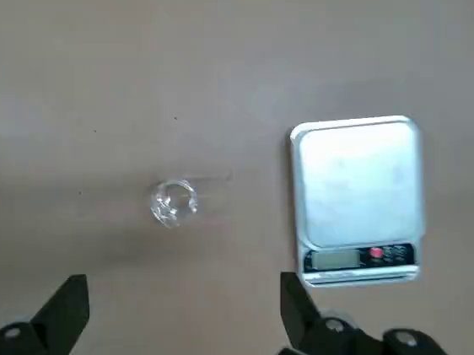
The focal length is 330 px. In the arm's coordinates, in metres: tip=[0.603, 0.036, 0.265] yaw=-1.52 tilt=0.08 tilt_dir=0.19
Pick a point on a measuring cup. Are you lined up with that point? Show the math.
Measuring cup: at (175, 203)
Going straight down, the gripper lands at: (201, 197)
Gap right in the image ≈ -0.034 m
Gap up in the image ≈ -0.008 m
Image right, in the arm's axes = (cos(yaw), sin(yaw)) = (cos(-1.52), sin(-1.52)) = (0.051, -0.999)
Image up, in the arm's axes = (-sin(yaw), cos(yaw)) = (0.999, 0.051)
Move = gap right * image right + gap up * image up = -0.034 * (0.051, -0.999) + (-0.008) * (0.999, 0.051) = (-0.010, 0.034) m
Goal = tip + move = (0.603, 0.036) + (-0.010, 0.034) = (0.593, 0.070) m
Length of the move = sqrt((-0.010)^2 + 0.034^2) = 0.035 m
Lined up (within 0.02 m)? 0.035 >= 0.02, so no
